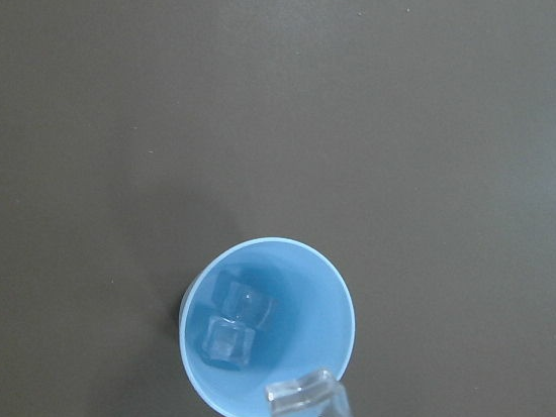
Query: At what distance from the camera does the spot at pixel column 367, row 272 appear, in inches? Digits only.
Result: 12.1
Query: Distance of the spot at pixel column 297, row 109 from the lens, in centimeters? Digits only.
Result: 30.6
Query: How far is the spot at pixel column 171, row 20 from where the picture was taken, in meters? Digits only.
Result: 0.286
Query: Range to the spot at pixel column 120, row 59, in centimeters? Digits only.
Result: 27.3
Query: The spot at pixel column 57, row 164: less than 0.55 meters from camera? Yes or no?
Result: yes
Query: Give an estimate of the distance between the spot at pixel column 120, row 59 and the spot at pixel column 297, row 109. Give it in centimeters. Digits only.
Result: 11.1
